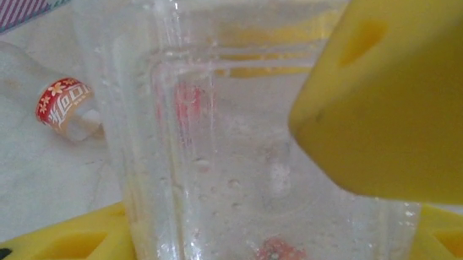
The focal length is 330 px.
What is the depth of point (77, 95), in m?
0.367
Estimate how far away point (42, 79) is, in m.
0.380
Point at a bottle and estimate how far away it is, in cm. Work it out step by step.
Position in the image: (62, 103)
Edges: (33, 113), (58, 73)
Span in the image = √((58 − 33)² + (113 − 73)²) = 47 px
True span ≈ 5.2 cm
Depth = focal length × true span ÷ span in the image = 330 × 5.2 ÷ 47 = 36.5 cm
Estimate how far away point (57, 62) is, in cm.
46.2
